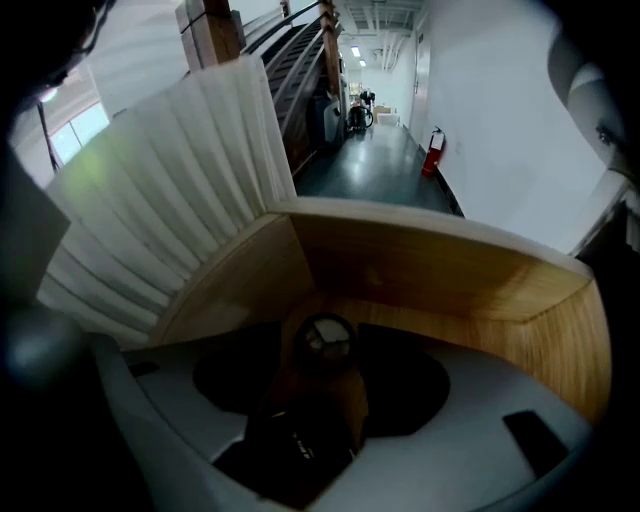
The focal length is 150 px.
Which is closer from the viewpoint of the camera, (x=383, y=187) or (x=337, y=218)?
(x=337, y=218)

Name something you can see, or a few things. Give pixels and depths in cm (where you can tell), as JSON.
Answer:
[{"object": "open wooden drawer", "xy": [429, 269], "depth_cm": 7.8}, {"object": "makeup", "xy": [327, 340]}]

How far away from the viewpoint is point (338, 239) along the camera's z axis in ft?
0.28

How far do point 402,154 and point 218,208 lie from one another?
236.3cm

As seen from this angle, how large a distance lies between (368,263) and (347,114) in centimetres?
323.3

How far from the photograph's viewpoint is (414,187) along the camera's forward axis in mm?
1178

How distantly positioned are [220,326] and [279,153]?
106mm

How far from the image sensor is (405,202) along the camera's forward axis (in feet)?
3.51

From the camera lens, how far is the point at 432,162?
3.765 ft

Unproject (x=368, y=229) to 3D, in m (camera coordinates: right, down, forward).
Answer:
(0.024, -0.011, 0.072)

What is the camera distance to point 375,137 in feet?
7.16

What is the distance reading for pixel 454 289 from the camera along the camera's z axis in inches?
3.27

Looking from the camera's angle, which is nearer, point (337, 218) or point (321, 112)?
point (337, 218)

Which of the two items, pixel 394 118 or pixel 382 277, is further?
pixel 394 118

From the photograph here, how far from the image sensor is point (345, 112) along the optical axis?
192.4cm

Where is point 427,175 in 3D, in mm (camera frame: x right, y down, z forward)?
(1104, -785, 1257)

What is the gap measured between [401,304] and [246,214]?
139 millimetres

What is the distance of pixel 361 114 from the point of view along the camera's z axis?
96.97 inches
